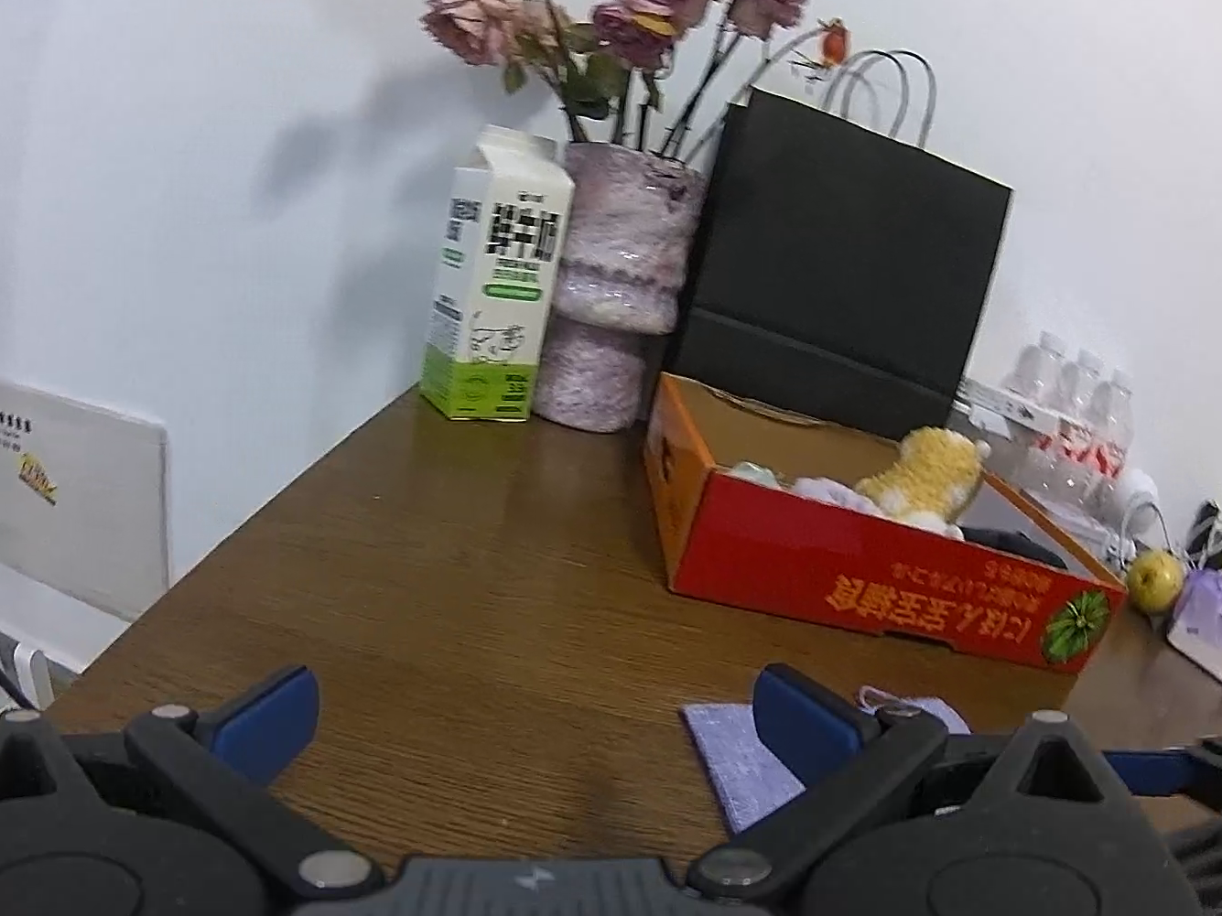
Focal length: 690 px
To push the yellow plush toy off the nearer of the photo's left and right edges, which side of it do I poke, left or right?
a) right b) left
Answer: b) left
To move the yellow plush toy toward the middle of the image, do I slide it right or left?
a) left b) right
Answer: a) left
